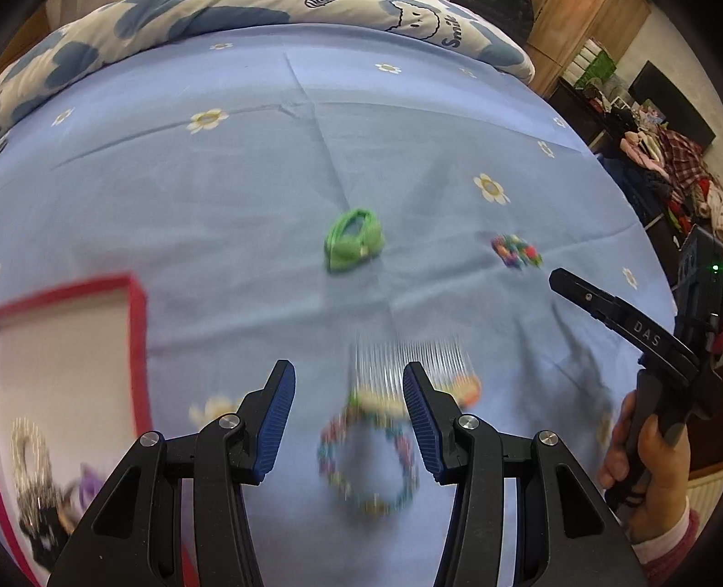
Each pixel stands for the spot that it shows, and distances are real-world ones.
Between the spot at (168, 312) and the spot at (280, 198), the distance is 12.0 cm.
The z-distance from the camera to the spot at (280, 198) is 20.6 cm.
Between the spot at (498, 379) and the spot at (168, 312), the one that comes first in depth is the spot at (168, 312).
